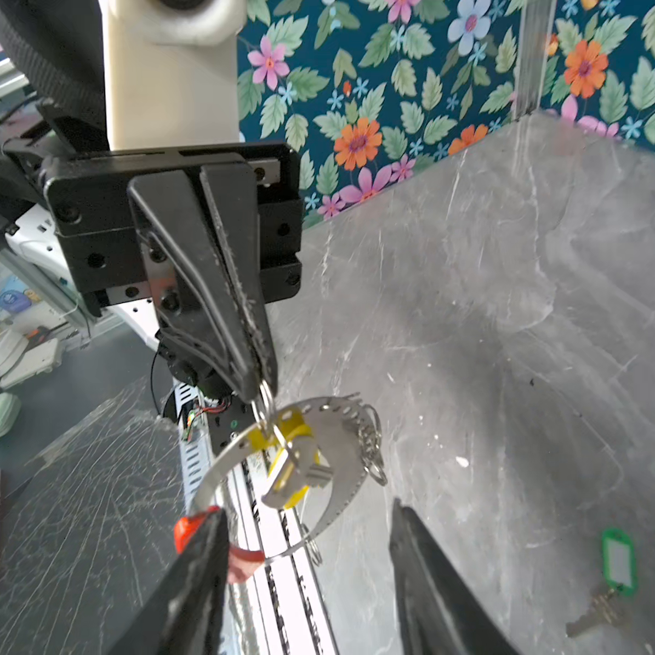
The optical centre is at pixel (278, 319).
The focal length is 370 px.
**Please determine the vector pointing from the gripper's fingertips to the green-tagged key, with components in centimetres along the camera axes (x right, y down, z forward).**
[26.6, 14.9, 22.3]

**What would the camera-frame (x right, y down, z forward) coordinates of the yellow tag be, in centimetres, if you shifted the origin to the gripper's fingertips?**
[-0.3, -1.9, 2.2]

